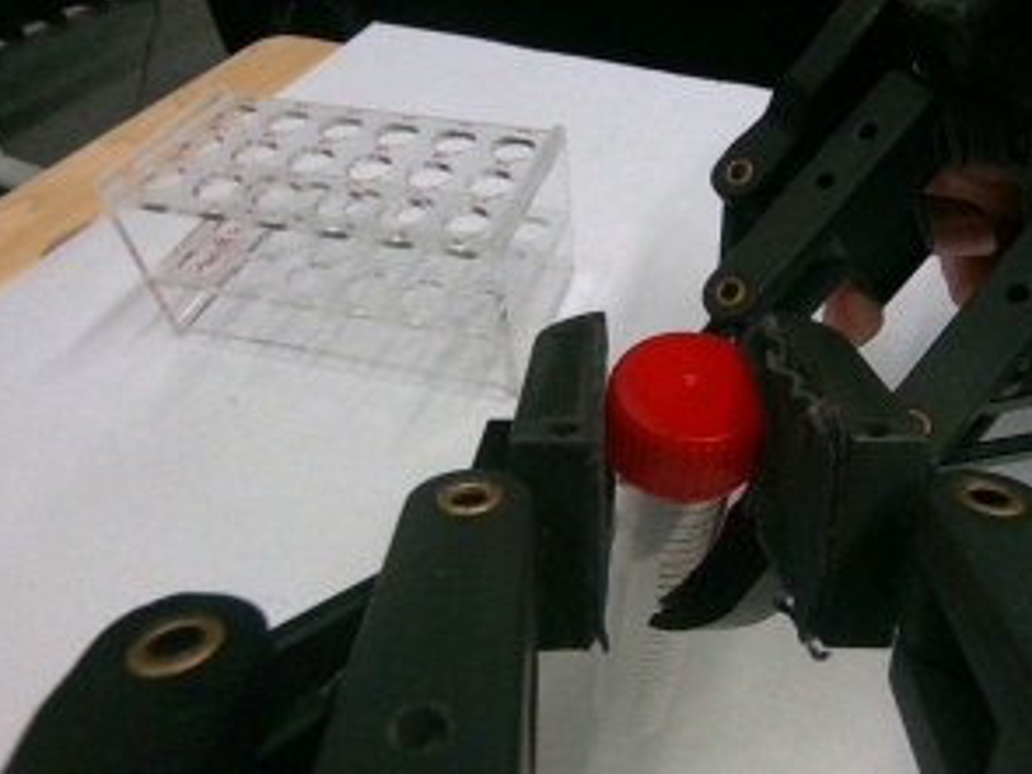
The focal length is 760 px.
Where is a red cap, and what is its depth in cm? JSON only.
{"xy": [680, 394], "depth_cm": 9.7}
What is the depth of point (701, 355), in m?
0.102
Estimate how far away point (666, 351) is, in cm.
10.2
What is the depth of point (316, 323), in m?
0.321
